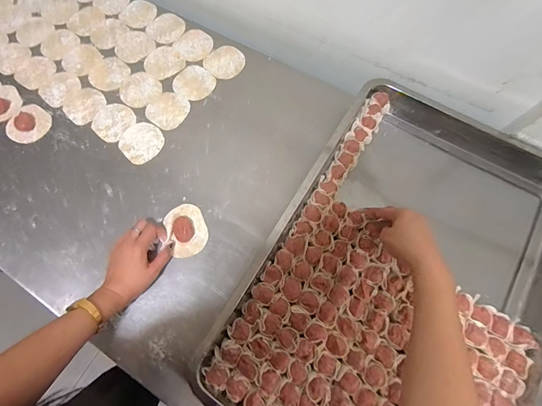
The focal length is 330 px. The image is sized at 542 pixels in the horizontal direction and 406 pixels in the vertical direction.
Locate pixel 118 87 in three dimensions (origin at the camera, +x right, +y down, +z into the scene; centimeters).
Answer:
(-31.2, -23.6, 61.8)

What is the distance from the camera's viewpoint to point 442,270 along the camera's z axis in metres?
0.422

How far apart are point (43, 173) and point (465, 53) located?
0.750 metres

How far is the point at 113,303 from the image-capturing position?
0.458 m

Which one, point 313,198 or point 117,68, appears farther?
point 117,68

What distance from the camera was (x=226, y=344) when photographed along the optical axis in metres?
0.479

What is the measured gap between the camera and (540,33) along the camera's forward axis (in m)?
0.480

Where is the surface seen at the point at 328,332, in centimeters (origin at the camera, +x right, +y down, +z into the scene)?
(7.5, 17.7, 49.8)

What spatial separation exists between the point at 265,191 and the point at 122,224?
25.3 centimetres

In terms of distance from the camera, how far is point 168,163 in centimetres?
58.0

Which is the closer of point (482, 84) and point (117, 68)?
point (482, 84)

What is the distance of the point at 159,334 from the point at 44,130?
1.440 feet

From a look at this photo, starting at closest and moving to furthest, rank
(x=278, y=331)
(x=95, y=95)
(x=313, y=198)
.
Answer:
(x=278, y=331), (x=313, y=198), (x=95, y=95)

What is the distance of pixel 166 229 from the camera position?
21.09 inches

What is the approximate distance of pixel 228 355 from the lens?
47.2 centimetres

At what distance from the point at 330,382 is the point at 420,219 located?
24.9 centimetres

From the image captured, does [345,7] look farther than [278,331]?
Yes

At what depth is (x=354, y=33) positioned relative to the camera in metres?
0.614

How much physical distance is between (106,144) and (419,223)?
1.746 ft

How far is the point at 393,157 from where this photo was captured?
741 millimetres

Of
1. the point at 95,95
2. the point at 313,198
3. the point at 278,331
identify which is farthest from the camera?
the point at 95,95

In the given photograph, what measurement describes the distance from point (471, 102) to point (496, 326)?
0.356 m

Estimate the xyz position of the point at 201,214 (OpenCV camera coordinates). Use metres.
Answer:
(-0.123, 0.018, 0.560)
